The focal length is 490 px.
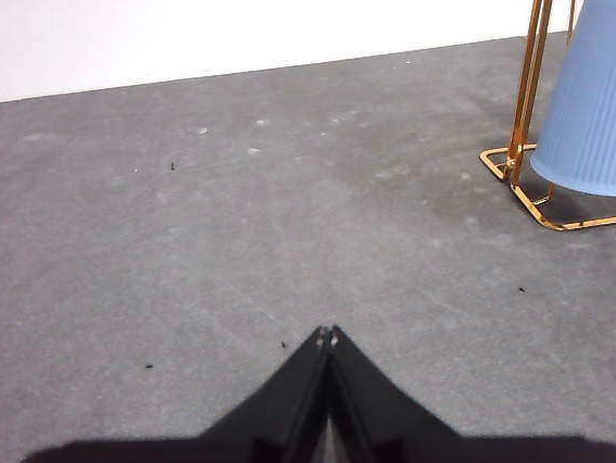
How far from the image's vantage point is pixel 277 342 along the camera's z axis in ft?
0.892

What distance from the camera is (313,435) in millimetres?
102

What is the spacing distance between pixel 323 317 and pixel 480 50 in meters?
0.552

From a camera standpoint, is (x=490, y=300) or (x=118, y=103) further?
(x=118, y=103)

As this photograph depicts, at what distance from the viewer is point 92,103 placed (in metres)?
0.622

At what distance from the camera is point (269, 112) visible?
1.832ft

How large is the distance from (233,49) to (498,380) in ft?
1.892

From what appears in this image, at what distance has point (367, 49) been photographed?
0.714m

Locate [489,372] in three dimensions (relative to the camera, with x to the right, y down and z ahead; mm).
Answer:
(91, 71, 244)

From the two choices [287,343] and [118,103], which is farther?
[118,103]

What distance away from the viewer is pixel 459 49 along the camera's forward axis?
0.698 m

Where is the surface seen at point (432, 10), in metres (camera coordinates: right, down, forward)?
(0.177, -0.313, 0.702)

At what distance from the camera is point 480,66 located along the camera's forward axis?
0.629m

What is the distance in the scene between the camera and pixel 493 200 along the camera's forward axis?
14.67 inches

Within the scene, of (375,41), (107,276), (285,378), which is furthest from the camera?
(375,41)

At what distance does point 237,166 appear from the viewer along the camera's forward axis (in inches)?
17.80

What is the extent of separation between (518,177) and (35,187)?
40.9 centimetres

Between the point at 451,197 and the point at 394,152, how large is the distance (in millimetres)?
90

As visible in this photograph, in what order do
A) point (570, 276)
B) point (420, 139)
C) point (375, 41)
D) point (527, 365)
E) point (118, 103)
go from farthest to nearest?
point (375, 41) → point (118, 103) → point (420, 139) → point (570, 276) → point (527, 365)

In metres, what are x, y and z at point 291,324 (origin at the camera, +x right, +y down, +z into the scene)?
(-0.009, 0.054, 0.283)

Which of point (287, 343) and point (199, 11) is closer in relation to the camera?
point (287, 343)

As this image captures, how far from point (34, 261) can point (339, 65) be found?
18.65 inches

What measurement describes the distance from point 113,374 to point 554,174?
0.286 m
